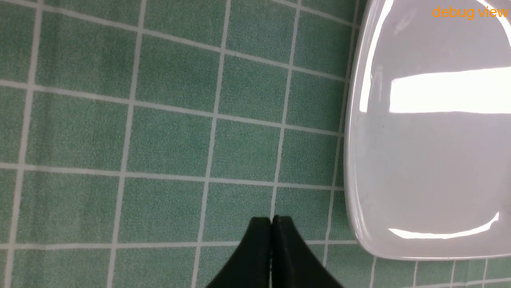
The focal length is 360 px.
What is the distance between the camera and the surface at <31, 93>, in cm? roughly 17 cm
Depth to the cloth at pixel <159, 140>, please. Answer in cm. roughly 20 cm
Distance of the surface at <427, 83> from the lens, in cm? roughly 28 cm
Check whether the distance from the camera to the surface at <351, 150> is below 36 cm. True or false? true
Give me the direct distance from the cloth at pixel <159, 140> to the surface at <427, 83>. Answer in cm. roughly 21 cm
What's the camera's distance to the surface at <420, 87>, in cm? roughly 27 cm
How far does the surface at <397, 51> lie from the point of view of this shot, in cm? roughly 26 cm
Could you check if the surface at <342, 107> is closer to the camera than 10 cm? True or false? false
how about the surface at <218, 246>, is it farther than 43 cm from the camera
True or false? false
